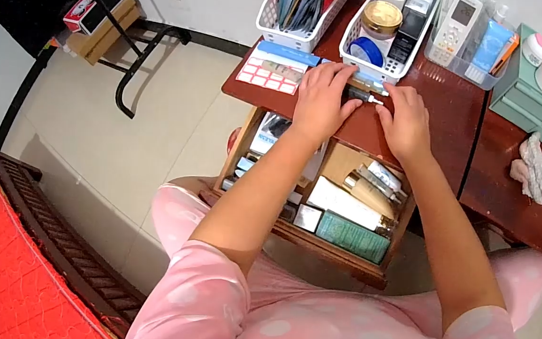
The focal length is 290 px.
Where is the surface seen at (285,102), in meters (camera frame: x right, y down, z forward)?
(0.025, -0.122, 0.521)

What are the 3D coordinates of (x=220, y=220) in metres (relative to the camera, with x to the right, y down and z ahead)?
(-0.065, 0.064, 0.362)

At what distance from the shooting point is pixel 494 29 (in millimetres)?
367

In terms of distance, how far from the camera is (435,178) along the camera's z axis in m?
0.363

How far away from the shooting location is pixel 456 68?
46.5 centimetres

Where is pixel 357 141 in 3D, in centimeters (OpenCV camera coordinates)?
(14.5, -4.9, 47.4)

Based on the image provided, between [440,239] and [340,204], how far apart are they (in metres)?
0.222

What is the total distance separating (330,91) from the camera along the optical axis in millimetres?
441

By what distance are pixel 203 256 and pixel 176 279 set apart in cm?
4.3

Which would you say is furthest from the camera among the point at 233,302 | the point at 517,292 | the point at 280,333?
the point at 517,292

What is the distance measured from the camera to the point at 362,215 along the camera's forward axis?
1.731ft

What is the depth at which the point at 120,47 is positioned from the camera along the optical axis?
1.254 meters

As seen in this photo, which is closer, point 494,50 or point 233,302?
point 233,302

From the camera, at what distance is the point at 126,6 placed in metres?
1.022

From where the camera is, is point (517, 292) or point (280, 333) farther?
point (517, 292)

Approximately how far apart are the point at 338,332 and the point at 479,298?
0.656 feet

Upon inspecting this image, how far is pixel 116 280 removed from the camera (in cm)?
77.4

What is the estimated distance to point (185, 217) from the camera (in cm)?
51.2

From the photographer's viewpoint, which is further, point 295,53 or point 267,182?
point 295,53

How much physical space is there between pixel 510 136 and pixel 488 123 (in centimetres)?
5.6

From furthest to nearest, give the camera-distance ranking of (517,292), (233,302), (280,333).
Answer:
(517,292) > (233,302) > (280,333)

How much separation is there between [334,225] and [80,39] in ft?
4.424

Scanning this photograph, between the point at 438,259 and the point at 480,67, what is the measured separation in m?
0.380
